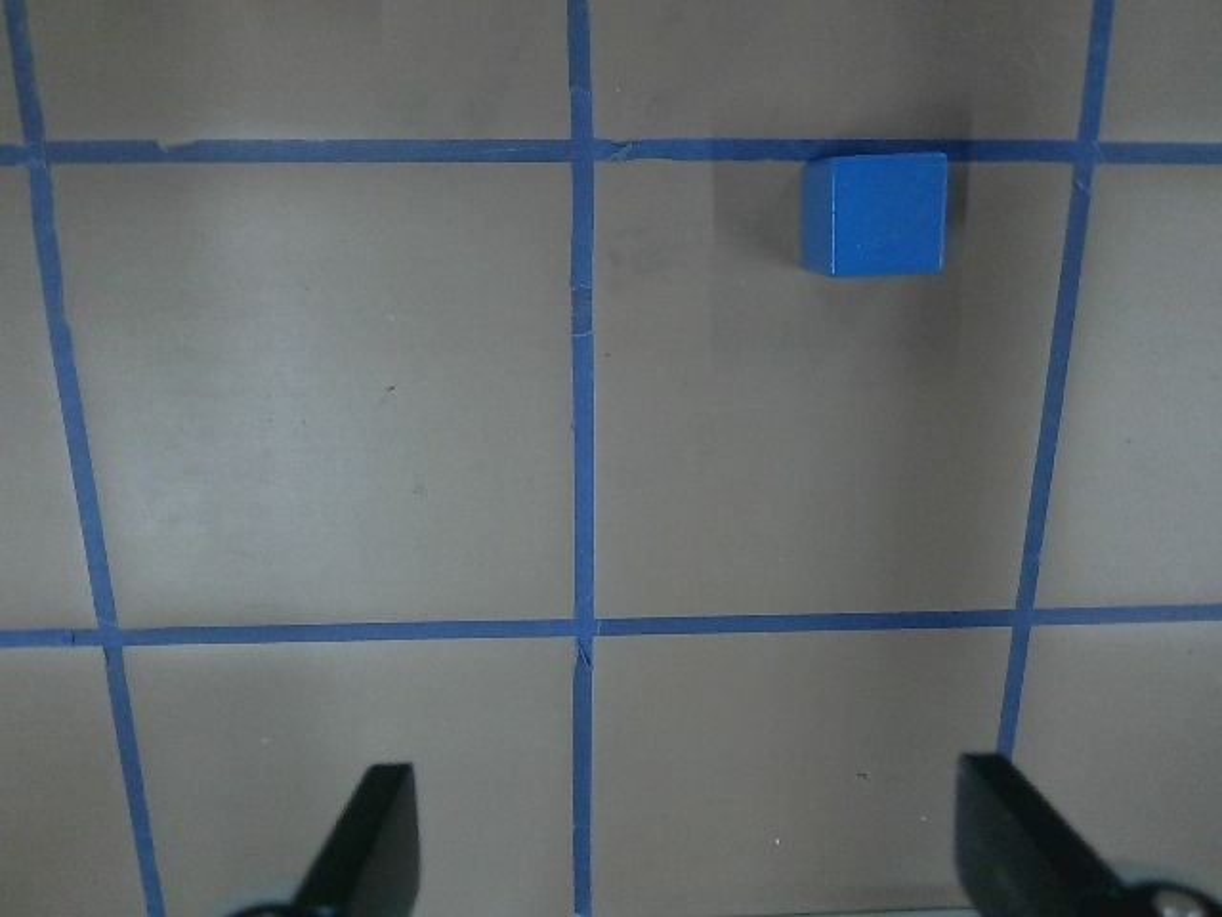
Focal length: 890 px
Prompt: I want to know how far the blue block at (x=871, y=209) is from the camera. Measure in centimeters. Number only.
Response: 37.3

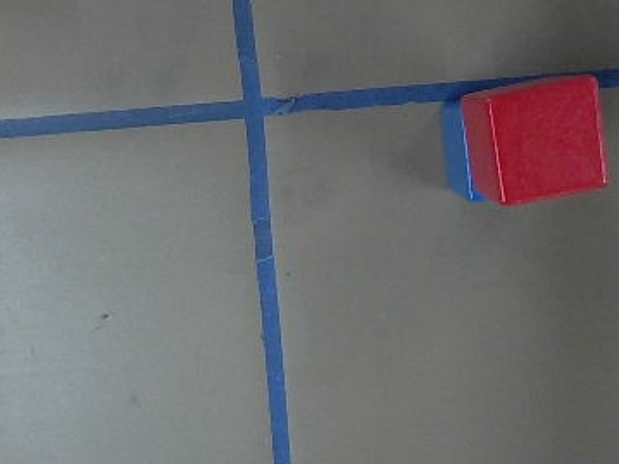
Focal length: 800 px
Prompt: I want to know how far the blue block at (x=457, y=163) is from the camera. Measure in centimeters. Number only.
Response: 41.5

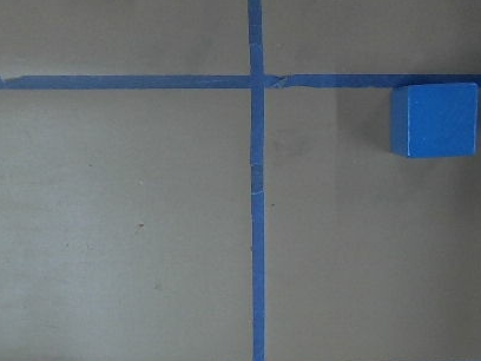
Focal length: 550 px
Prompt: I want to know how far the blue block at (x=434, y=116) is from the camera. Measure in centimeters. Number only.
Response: 38.0

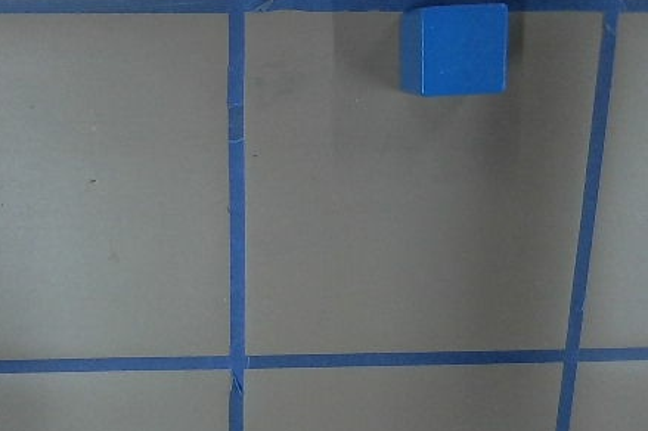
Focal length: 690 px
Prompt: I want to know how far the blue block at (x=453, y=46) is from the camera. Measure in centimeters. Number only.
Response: 38.7

